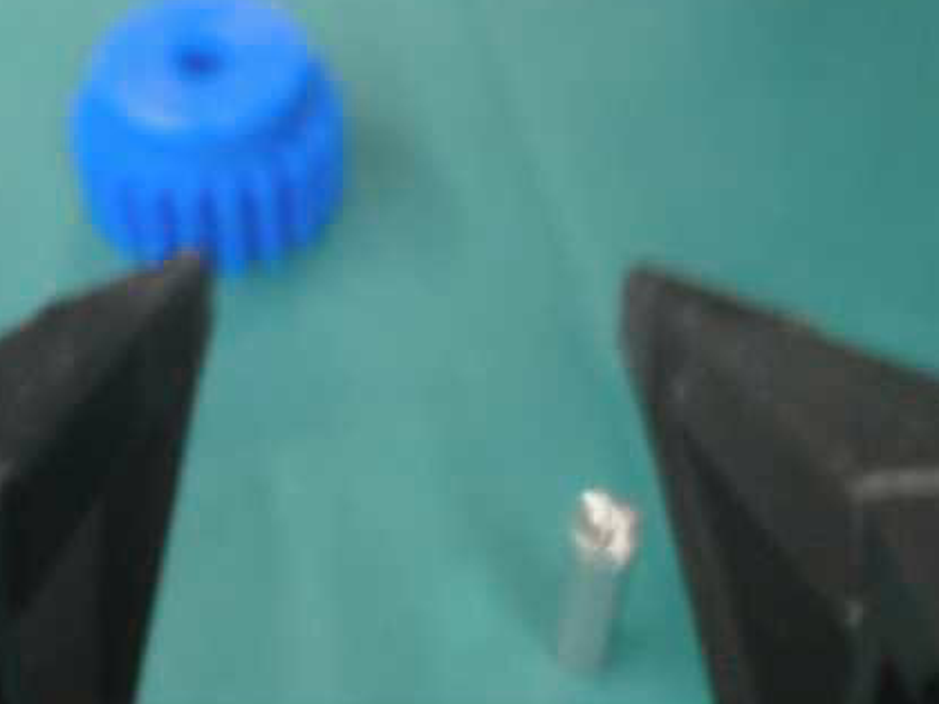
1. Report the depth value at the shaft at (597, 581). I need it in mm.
267 millimetres.
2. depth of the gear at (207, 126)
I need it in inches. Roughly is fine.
Somewhere near 13 inches.
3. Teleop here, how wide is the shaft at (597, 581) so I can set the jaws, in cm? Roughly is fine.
Best guess: 1 centimetre.
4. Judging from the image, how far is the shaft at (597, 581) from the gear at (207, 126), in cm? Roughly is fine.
About 14 centimetres apart.
